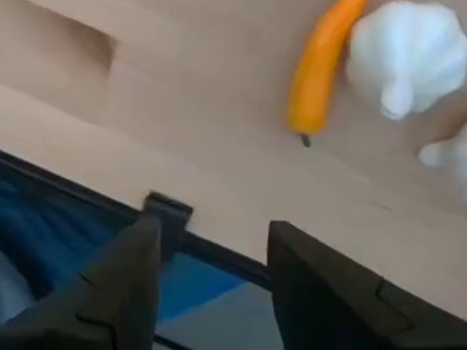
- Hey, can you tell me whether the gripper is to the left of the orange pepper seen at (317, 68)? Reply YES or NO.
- YES
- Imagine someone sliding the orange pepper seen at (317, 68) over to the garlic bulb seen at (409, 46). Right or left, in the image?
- right
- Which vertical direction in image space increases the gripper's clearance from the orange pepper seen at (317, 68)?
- down
